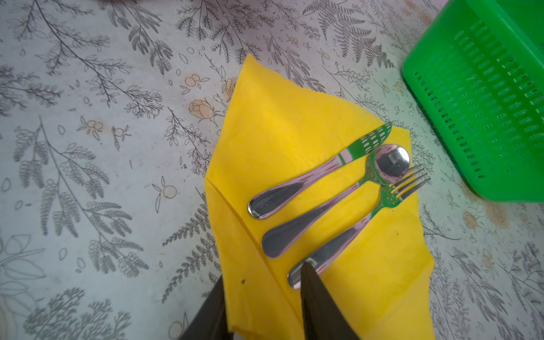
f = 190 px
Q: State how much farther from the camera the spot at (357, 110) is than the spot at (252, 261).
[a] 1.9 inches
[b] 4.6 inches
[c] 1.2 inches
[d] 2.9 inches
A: [d] 2.9 inches
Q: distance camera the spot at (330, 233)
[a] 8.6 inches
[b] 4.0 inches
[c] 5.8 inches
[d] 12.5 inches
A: [c] 5.8 inches
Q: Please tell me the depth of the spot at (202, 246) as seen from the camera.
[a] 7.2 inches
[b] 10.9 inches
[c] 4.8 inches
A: [c] 4.8 inches
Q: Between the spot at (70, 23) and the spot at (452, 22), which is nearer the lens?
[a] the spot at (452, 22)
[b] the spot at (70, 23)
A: [b] the spot at (70, 23)
